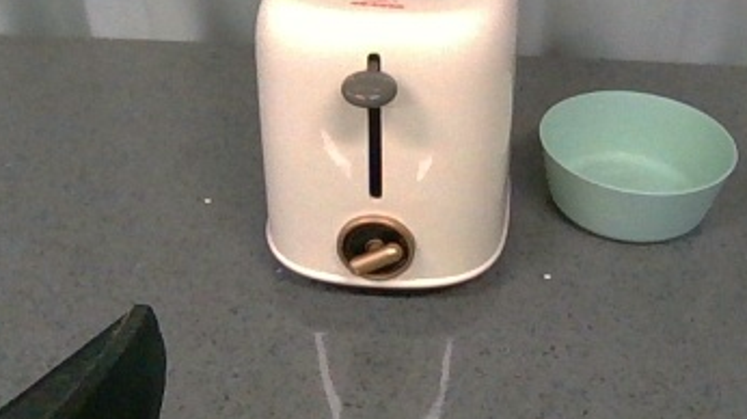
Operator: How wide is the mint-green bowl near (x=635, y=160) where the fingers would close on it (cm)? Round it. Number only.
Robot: 11
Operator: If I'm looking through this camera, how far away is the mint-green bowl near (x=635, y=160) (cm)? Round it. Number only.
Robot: 57
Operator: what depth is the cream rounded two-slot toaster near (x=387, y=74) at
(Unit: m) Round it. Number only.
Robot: 0.38
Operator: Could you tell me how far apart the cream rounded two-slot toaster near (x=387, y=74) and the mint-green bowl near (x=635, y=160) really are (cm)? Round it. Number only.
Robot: 25
